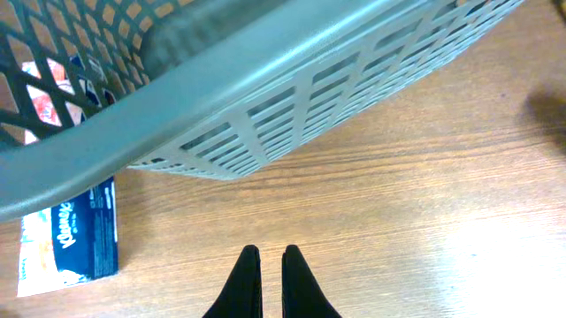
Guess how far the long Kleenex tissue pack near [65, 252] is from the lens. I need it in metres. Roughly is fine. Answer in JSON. {"value_m": 0.29}
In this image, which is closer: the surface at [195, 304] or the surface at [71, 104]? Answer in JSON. {"value": "surface at [71, 104]"}
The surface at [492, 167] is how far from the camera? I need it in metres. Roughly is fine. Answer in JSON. {"value_m": 0.33}
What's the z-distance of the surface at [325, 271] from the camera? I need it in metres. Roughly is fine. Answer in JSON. {"value_m": 0.32}
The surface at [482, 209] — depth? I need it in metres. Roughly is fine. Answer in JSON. {"value_m": 0.32}
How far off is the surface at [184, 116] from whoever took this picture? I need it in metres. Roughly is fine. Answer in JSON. {"value_m": 0.07}
